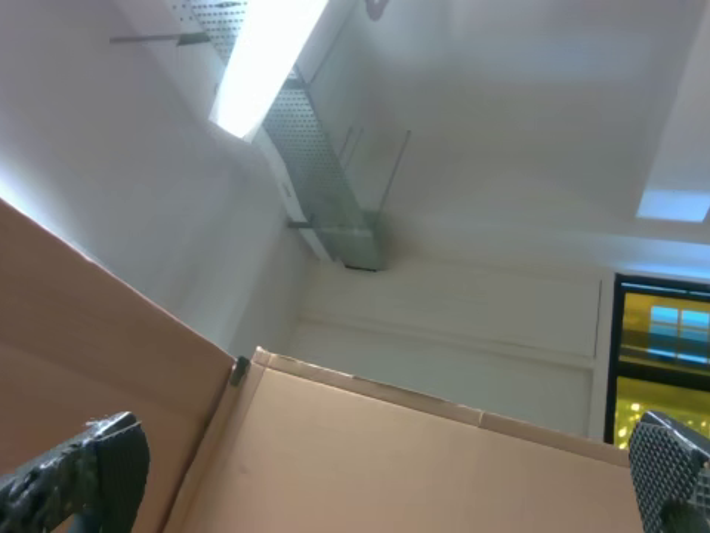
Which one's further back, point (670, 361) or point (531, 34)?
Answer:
point (670, 361)
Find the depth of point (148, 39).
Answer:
2.38 meters
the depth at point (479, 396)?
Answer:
2.72 meters
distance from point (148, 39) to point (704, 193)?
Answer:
2.66 meters
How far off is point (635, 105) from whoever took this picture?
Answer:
2.01 meters
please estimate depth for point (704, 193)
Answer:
1.97 meters
